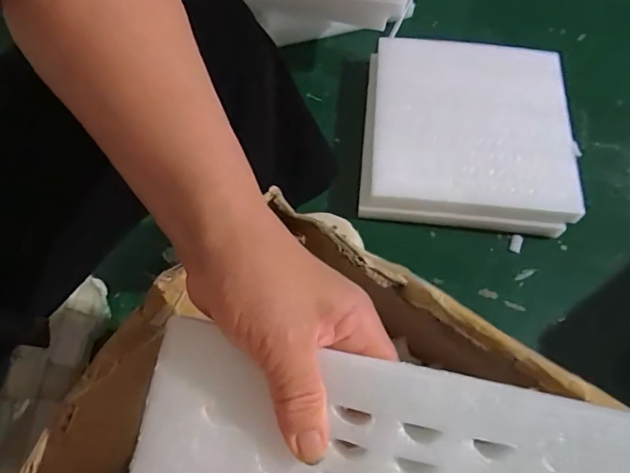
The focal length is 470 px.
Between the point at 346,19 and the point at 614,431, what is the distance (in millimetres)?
761

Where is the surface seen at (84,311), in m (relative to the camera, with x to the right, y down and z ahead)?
(-0.282, 0.092, 0.571)

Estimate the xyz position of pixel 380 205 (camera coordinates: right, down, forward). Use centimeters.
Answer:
(10.6, -4.9, 76.2)

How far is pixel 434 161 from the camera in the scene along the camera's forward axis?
0.777 meters

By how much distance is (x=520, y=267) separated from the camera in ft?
2.498

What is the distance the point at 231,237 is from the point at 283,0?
0.700 meters

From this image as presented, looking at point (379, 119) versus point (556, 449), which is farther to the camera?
point (379, 119)

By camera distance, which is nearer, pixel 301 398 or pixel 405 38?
pixel 301 398

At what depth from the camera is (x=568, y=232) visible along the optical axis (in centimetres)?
77.9

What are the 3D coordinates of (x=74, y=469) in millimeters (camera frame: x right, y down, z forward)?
(-147, 143, 285)

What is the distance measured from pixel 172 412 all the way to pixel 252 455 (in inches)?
1.70

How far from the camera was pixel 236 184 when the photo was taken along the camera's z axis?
0.226 metres

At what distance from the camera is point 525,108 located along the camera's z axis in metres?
0.806

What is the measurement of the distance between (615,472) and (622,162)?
32.33 inches

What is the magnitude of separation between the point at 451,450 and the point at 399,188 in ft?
1.897

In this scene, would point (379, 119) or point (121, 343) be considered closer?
point (121, 343)

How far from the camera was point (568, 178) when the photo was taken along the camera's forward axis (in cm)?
74.5

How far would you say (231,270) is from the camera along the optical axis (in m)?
0.205

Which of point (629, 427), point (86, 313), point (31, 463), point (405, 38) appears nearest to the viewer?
point (629, 427)

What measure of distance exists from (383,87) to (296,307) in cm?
73.4

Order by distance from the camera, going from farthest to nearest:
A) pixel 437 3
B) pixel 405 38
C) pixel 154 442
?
1. pixel 437 3
2. pixel 405 38
3. pixel 154 442

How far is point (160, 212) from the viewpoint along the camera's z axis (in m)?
0.249

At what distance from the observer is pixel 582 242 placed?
30.38 inches
